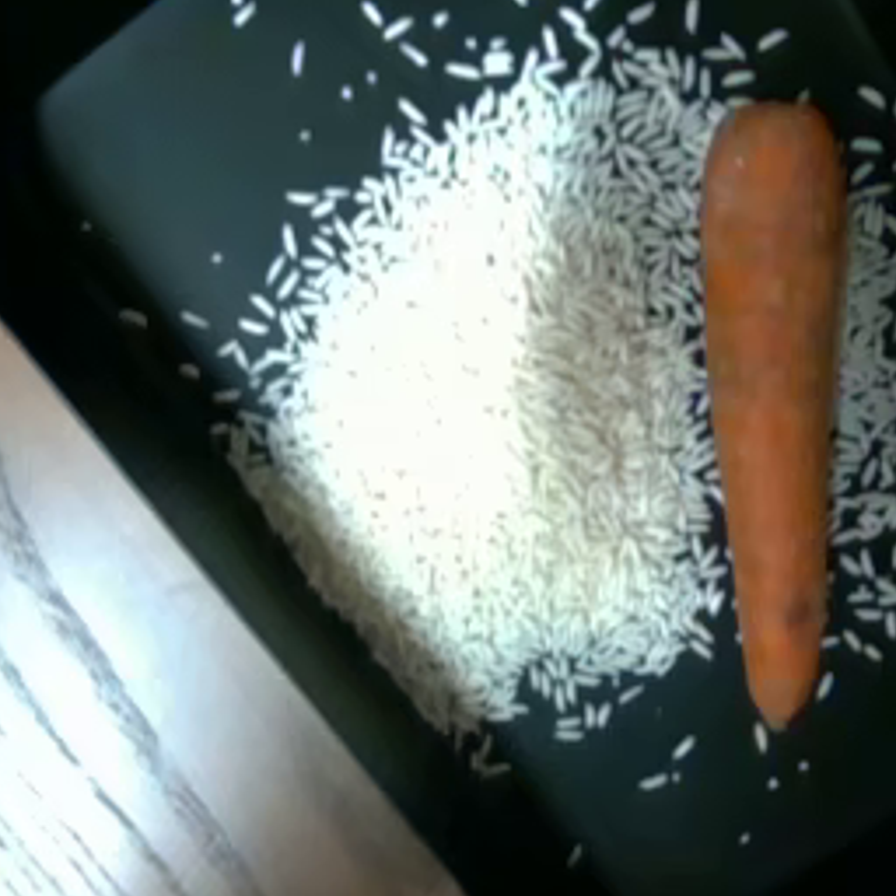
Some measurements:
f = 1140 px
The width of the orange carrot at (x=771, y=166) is 1.0 in.
